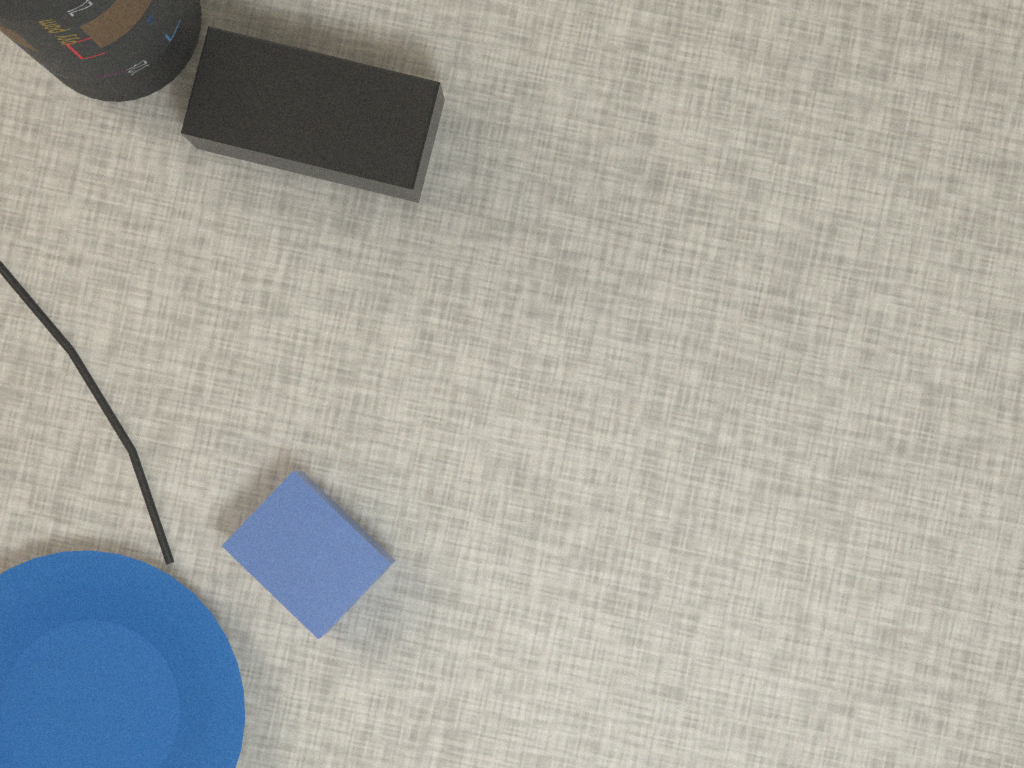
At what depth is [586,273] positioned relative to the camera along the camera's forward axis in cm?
83.9

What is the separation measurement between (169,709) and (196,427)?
0.124 m

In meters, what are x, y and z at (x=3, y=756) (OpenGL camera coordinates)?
(-0.222, -0.162, -0.825)

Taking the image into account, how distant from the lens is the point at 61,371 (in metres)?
0.840

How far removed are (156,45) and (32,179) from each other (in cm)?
9.7

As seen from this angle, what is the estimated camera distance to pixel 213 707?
0.818 metres

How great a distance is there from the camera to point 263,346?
839mm

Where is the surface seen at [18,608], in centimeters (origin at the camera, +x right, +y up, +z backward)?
(-21.4, -9.8, -82.2)

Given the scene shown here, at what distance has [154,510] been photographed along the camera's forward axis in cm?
83.3

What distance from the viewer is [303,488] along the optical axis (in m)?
0.805

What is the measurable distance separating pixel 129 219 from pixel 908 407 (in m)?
0.355

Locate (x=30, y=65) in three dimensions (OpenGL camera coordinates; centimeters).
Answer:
(-21.6, 14.3, -84.7)

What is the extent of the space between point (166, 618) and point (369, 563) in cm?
9.5

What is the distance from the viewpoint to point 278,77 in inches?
31.69

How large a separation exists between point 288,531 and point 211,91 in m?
0.190

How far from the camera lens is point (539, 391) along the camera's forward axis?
836mm

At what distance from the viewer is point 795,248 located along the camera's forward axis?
0.838m

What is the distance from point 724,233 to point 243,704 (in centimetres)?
29.4
